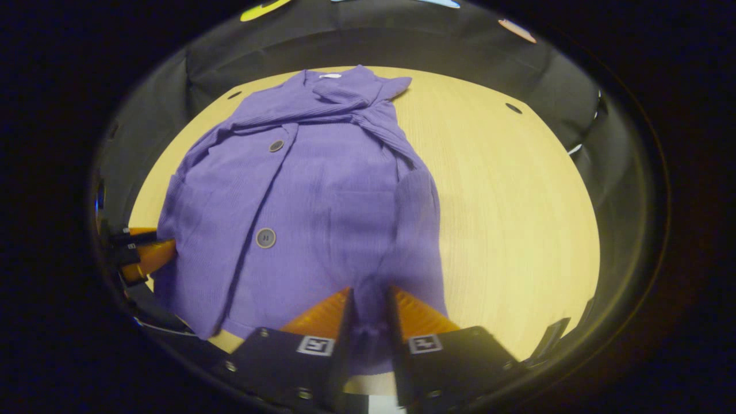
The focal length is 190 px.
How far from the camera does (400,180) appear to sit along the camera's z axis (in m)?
0.177

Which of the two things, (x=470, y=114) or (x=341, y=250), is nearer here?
(x=341, y=250)

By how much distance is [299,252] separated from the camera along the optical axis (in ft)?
0.496

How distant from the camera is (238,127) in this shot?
21.6 centimetres

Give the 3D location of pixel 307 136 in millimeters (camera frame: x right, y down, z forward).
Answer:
(-82, -114, 219)

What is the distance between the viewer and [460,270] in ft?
0.496

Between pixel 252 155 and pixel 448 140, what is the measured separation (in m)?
0.277

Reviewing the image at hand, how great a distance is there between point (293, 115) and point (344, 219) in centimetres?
19.6

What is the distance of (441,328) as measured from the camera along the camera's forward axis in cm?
7.6

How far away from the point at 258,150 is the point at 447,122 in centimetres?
29.9

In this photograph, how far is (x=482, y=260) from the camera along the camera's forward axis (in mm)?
154

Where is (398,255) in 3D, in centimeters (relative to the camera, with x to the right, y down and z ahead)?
(2.4, 4.0, 14.3)

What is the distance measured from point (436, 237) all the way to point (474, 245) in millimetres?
47

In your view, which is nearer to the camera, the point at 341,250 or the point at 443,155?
the point at 341,250

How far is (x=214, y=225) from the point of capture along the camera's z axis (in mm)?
156

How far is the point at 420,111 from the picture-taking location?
0.271m

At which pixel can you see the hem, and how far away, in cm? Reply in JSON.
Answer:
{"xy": [368, 331], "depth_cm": 11.6}
